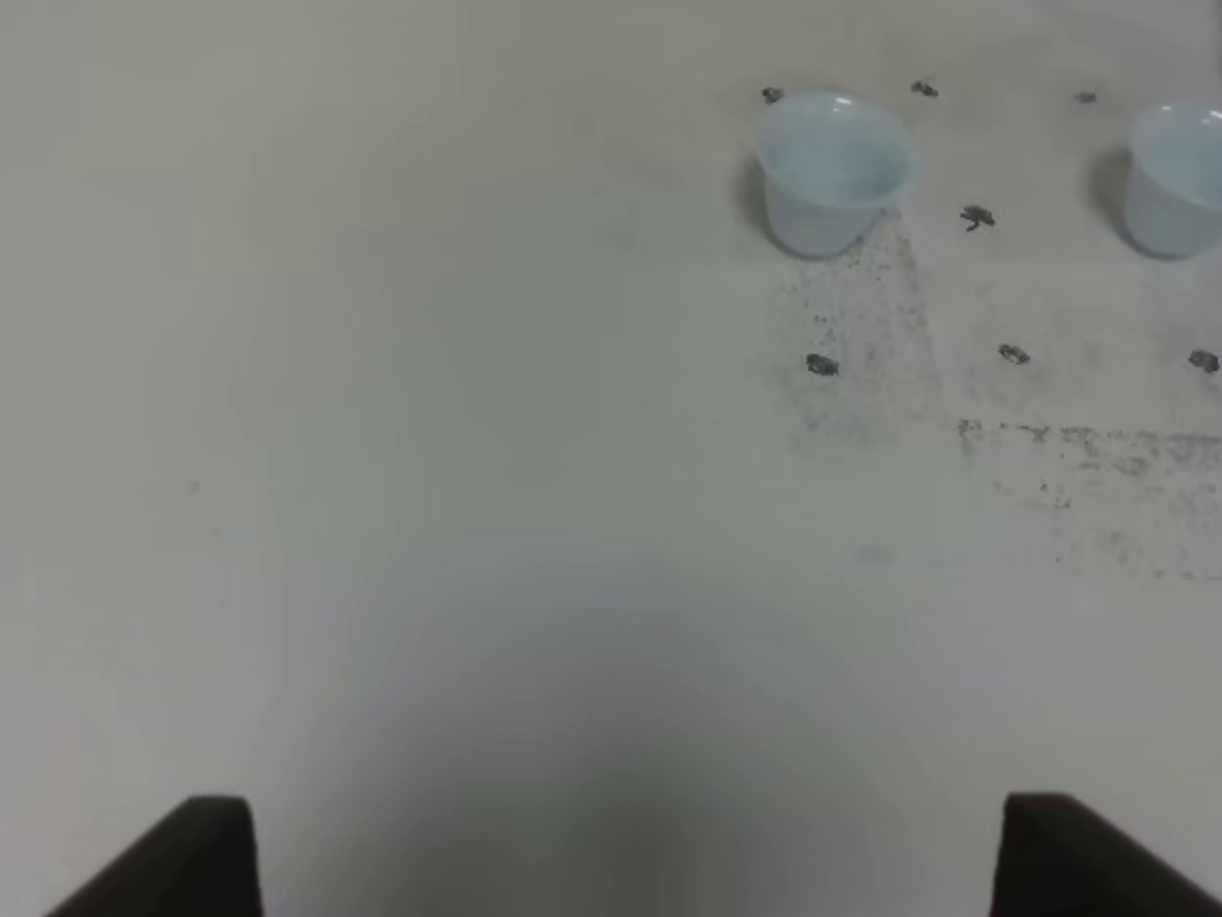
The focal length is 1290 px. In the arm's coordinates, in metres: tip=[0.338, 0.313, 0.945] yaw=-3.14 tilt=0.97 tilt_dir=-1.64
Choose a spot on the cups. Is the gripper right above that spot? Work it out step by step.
Cups: at (834, 171)
Spot straight below the gripper: below the image
Offset right in the image ≈ 0.108 m
Offset up in the image ≈ 0.324 m
Image right, in the arm's axes = (cos(yaw), sin(yaw)) = (cos(-3.14), sin(-3.14)) = (-1.000, -0.002)
Image up, in the arm's axes = (-sin(yaw), cos(yaw)) = (0.002, -1.000)
Move = offset right · image right + offset up · image up = 0.108 · (-1.000, -0.002) + 0.324 · (0.002, -1.000) = (-0.107, -0.324) m
Target = tip + move = (0.338, 0.313) + (-0.107, -0.324) = (0.231, -0.011) m
Length of the move = √((-0.107)² + (-0.324)²) = 0.341 m
Lined up (within 0.02 m)? 0.341 ≥ 0.02, so no
